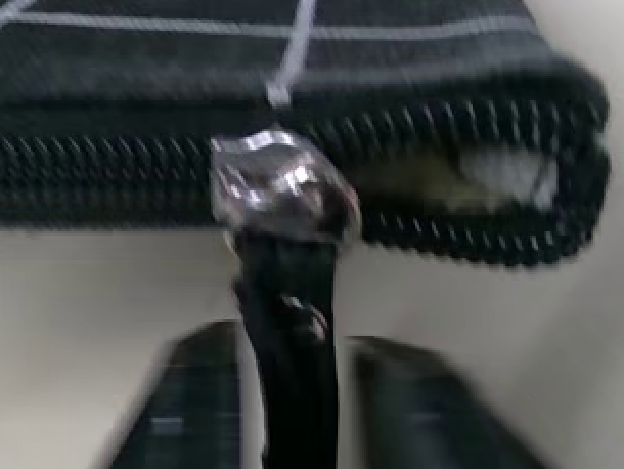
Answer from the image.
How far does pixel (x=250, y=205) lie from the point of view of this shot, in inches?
Roughly 3.4 in.
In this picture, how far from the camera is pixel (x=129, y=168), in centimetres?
Maybe 9.2 cm.
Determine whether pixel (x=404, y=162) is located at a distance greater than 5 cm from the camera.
Yes
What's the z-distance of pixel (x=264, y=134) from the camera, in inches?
Around 3.5 in.
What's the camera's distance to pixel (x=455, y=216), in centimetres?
Pixel (x=455, y=216) sits about 9.4 cm away.
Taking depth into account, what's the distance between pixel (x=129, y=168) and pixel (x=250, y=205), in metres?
Roughly 0.016 m.
